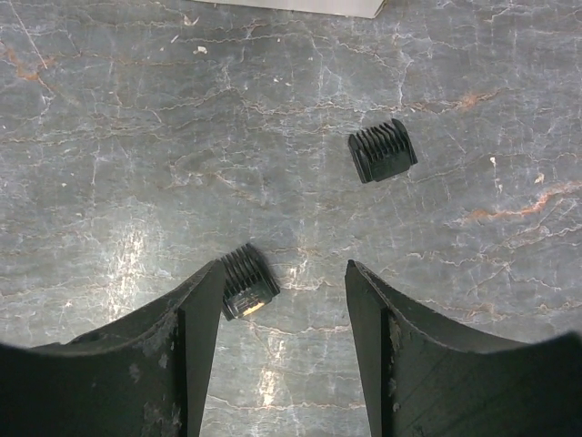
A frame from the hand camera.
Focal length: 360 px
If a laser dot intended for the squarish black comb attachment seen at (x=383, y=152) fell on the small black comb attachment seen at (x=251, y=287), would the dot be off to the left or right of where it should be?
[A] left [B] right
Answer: A
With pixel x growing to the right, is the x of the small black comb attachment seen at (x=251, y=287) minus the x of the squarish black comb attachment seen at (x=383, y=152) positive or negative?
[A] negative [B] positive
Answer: A
